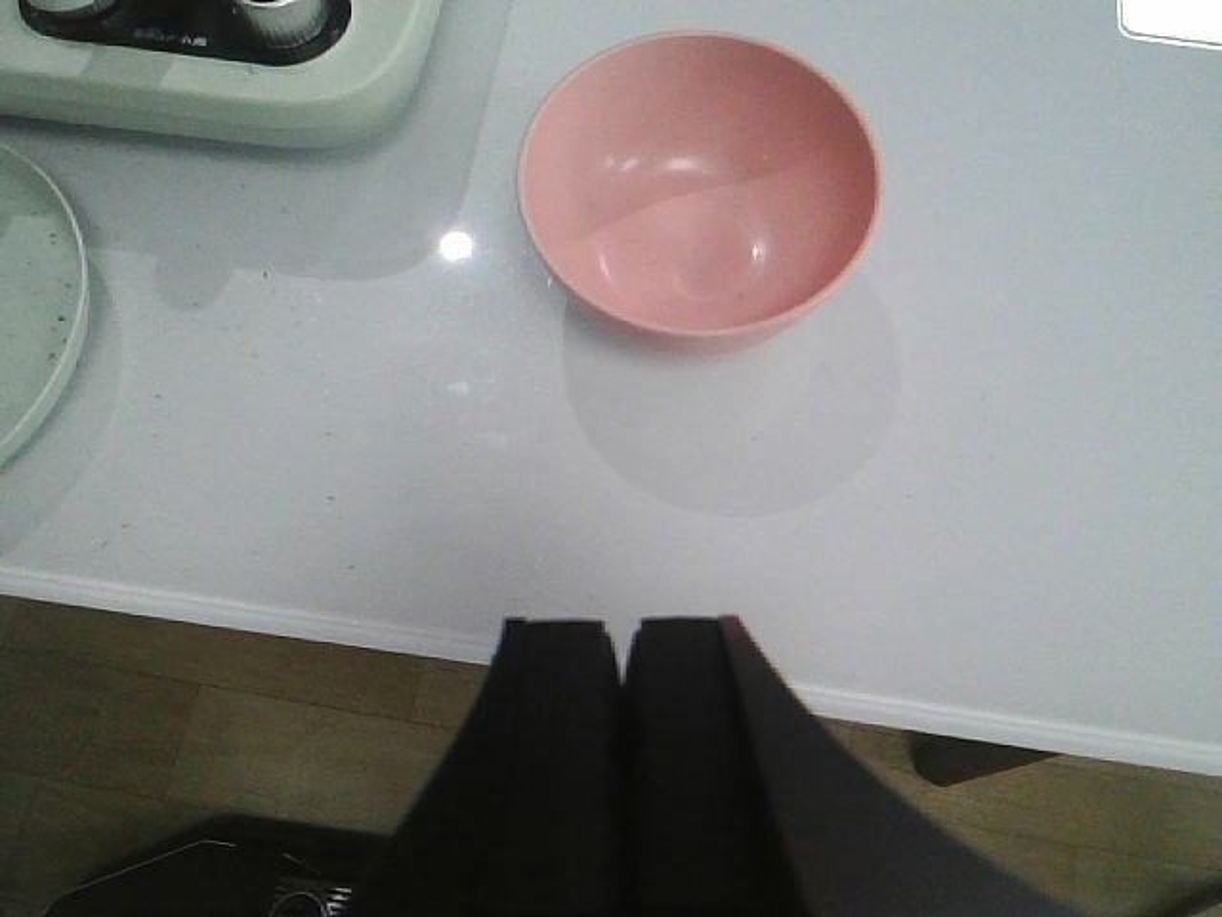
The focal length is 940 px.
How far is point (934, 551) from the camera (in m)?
0.355
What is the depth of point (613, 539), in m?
0.358
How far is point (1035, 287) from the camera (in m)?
0.397
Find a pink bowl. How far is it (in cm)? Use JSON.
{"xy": [697, 170], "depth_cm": 40.4}
